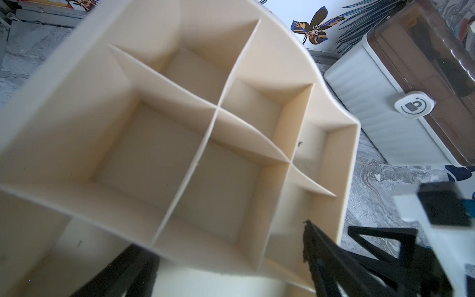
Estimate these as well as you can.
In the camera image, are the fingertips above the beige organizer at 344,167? no
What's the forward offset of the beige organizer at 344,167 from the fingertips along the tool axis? roughly 4.5 cm
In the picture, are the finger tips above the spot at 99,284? yes
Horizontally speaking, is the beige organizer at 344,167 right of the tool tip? yes
